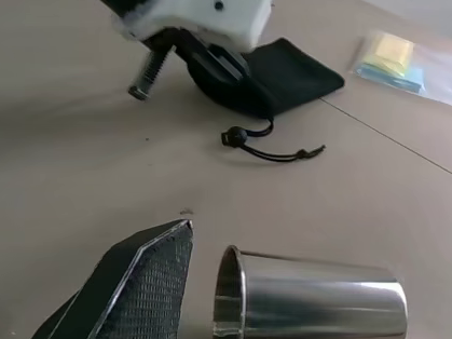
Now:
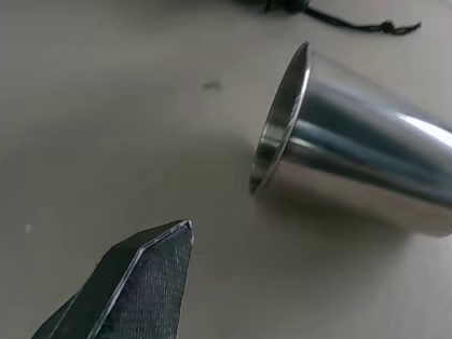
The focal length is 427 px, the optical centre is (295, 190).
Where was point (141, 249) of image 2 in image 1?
on the gripper
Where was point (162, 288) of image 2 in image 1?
on the gripper
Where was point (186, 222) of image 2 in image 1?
on the gripper
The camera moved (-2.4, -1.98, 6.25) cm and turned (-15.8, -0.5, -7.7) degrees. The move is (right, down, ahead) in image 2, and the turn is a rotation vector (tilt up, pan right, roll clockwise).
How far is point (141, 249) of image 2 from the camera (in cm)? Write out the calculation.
Same point in image 1: it moves with the camera, so can't triangulate
Estimated depth ≈ 7.5 cm
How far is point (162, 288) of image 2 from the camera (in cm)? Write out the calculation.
Same point in image 1: it moves with the camera, so can't triangulate
Estimated depth ≈ 8.1 cm
